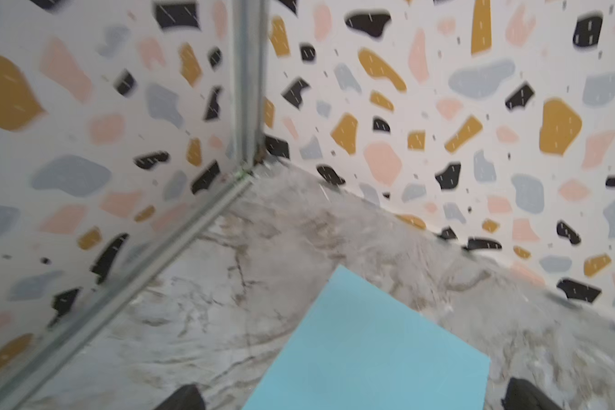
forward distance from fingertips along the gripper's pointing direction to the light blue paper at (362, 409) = 0.118 m
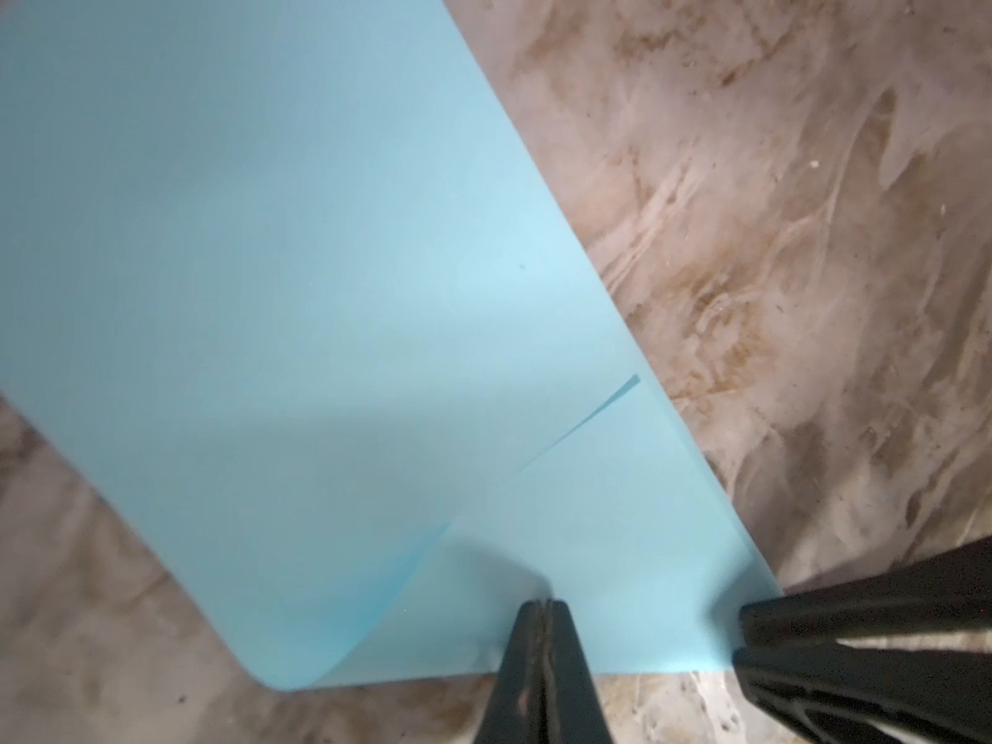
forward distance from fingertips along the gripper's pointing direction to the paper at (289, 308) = 0.017 m
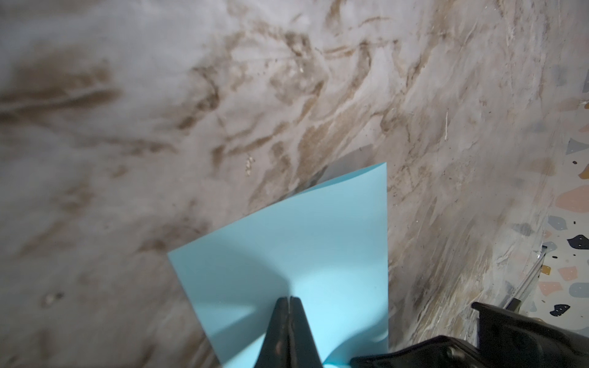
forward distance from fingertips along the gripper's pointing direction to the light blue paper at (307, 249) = 0.015 m
